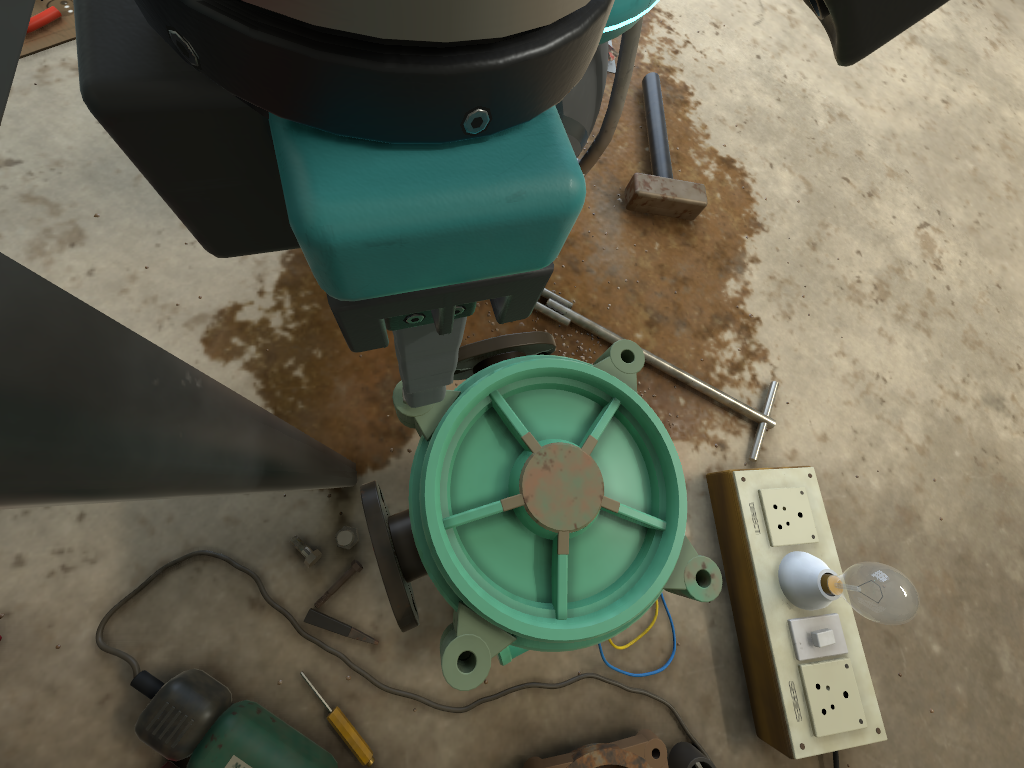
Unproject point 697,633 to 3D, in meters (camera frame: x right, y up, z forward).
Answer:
(0.243, -0.326, 0.550)

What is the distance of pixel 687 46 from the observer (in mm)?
921

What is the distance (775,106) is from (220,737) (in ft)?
4.462

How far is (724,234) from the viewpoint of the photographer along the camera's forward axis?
0.773 m

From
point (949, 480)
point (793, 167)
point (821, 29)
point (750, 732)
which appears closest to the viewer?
point (750, 732)

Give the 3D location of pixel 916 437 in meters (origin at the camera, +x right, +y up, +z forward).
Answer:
(0.687, -0.091, 0.714)

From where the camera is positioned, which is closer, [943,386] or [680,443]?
[680,443]

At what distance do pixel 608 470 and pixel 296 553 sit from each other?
0.417 m

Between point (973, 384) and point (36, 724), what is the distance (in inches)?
55.24

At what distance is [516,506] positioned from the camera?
0.229 meters

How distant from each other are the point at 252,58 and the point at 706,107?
107.8 cm

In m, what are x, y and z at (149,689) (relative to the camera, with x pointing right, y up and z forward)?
(-0.350, -0.295, 0.406)

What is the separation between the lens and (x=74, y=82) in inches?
24.49

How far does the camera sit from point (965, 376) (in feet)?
2.552

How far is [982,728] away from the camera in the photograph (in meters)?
0.583

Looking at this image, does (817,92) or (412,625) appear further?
(817,92)

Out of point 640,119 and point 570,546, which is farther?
point 640,119

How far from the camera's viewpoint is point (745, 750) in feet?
1.703

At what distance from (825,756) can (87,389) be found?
83.0cm

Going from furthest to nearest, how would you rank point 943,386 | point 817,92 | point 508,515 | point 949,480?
1. point 817,92
2. point 943,386
3. point 949,480
4. point 508,515

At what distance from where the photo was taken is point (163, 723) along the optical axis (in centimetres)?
38.4

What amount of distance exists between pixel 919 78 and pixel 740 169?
70.3 cm

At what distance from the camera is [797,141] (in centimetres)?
89.3
